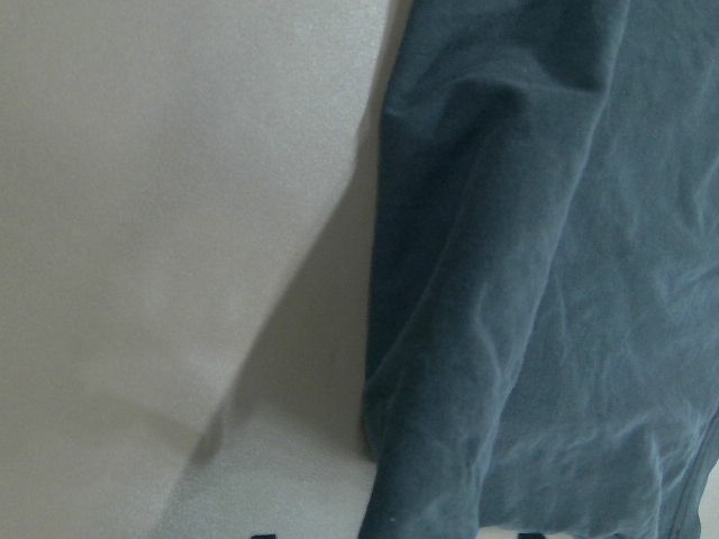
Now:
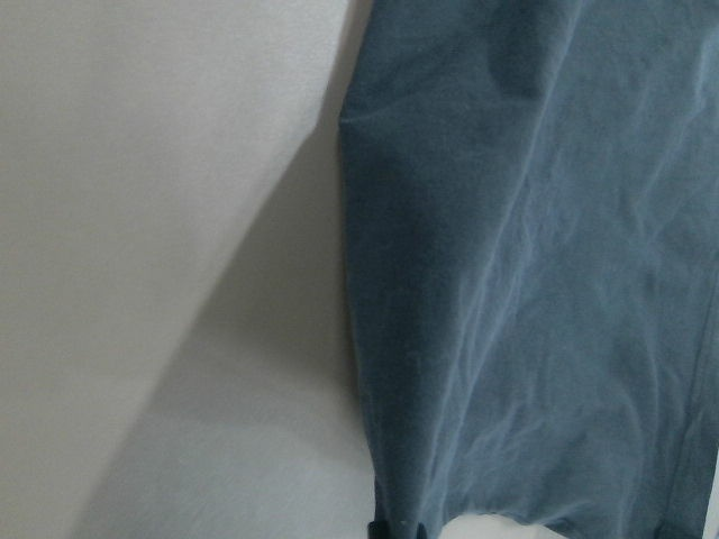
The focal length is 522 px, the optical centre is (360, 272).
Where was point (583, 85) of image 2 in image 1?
[642, 64]
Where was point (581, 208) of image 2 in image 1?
[636, 200]
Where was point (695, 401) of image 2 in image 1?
out of view
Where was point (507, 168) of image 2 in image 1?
[569, 152]
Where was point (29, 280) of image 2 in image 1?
[19, 273]
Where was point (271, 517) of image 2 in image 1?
out of view
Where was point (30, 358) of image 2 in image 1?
[21, 365]
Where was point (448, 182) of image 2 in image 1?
[505, 166]
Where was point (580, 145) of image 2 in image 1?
[637, 130]
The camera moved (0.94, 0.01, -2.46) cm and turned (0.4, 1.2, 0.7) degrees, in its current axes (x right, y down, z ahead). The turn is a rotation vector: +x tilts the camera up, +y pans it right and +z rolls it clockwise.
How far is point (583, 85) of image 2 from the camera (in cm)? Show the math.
Same point in image 1: (642, 64)
Lens distortion: small
Without the rotation = (642, 64) rotated by (-0.4, -1.2, -0.7) degrees = (625, 67)
Shift in x = 625 − 583 = 42 px
Pixels from centre = 625 − 360 = 265 px
Depth = (focal length × move right − pixels from centre × move ahead) ÷ shift = (522 × 0.94 − 265 × (-2.46)) ÷ 42 = (490.68 − (-651.9)) ÷ 42 = 1142.58 ÷ 42 = 27.2 cm
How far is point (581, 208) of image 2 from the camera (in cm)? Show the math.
Same point in image 1: (636, 200)
Lens distortion: small
Without the rotation = (636, 200) rotated by (-0.4, -1.2, -0.7) degrees = (621, 201)
Shift in x = 621 − 581 = 40 px
Pixels from centre = 621 − 360 = 261 px
Depth = (focal length × move right − pixels from centre × move ahead) ÷ shift = (522 × 0.94 − 261 × (-2.46)) ÷ 40 = (490.68 − (-642.06)) ÷ 40 = 1132.74 ÷ 40 = 28.3 cm
